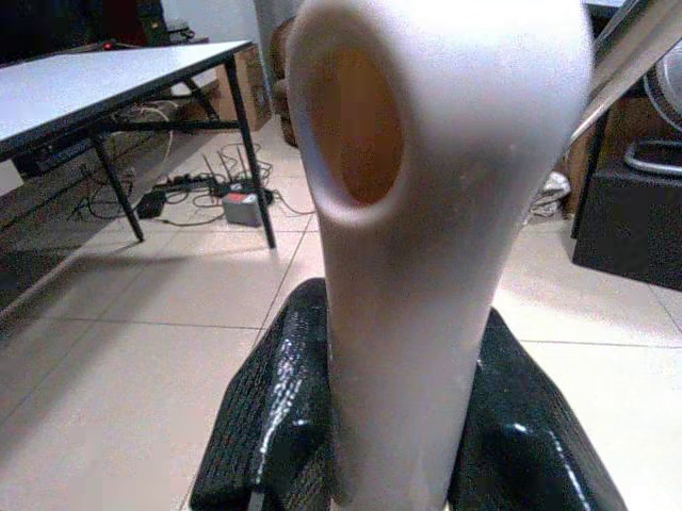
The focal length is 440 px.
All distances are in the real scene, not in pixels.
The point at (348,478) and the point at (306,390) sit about 21 mm from each other.
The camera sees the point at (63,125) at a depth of 657 mm.
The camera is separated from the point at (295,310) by 66 mm.
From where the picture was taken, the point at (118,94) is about 743 mm away.
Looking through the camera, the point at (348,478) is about 67 mm away.
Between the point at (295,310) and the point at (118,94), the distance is 828 mm.
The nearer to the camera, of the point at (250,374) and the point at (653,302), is the point at (250,374).
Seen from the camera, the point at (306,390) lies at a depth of 57 mm.
